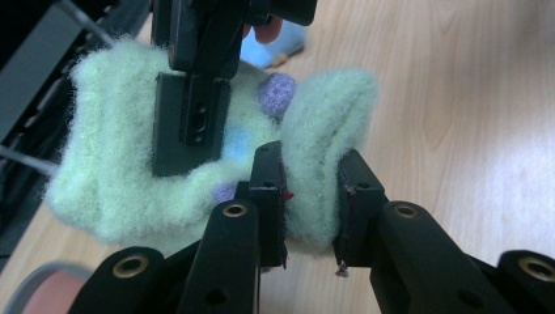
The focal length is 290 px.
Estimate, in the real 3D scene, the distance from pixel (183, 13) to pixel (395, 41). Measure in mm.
276 millimetres

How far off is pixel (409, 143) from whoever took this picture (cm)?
24.4 centimetres

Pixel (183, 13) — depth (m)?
0.076 metres

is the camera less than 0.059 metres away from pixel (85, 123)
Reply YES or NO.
NO

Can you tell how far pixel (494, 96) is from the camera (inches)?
9.2 inches

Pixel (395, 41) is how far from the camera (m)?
0.293 metres

